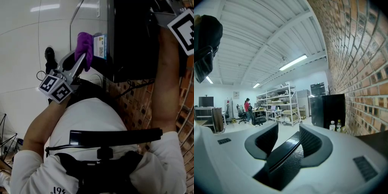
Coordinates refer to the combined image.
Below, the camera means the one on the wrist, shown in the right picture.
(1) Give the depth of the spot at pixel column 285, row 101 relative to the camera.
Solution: Estimated at 295cm.
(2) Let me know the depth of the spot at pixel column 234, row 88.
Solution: Maybe 314cm.
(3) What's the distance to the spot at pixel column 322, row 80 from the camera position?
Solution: 325cm from the camera.
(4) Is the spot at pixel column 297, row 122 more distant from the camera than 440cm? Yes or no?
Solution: no
